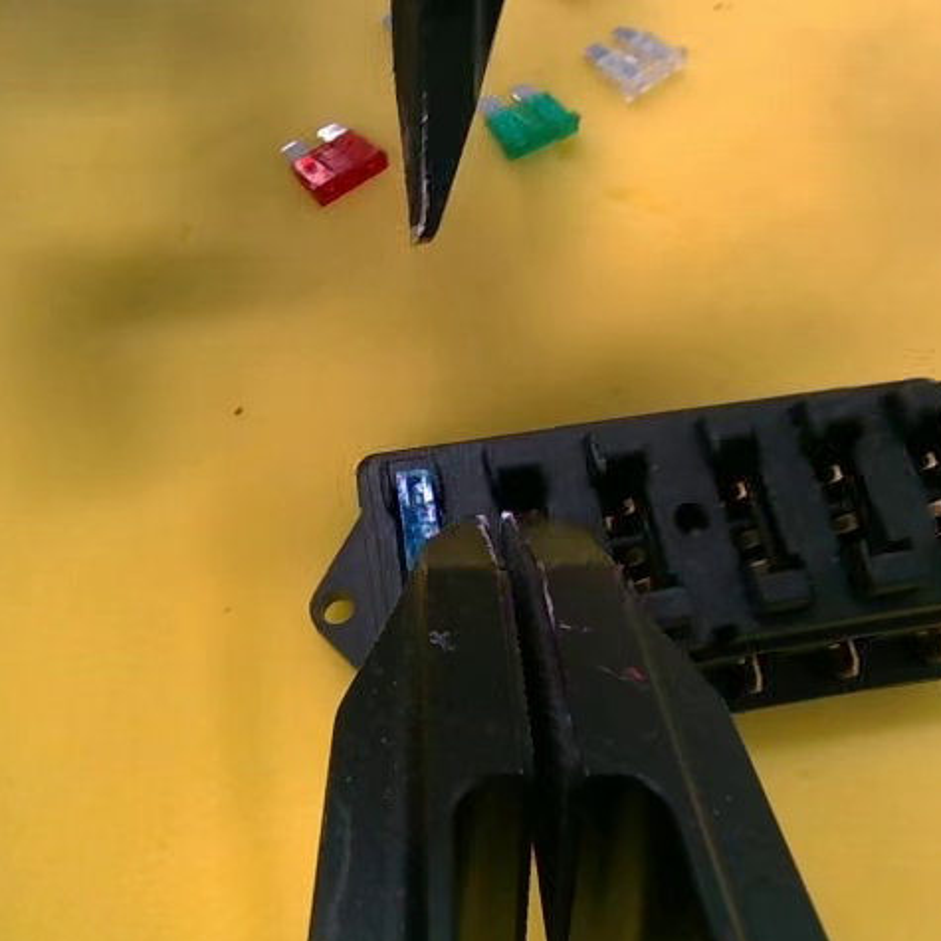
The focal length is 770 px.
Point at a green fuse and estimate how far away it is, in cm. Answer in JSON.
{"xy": [527, 123], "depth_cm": 17.4}
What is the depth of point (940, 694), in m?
0.132
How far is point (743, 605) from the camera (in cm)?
10.8
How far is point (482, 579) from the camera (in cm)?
7.6
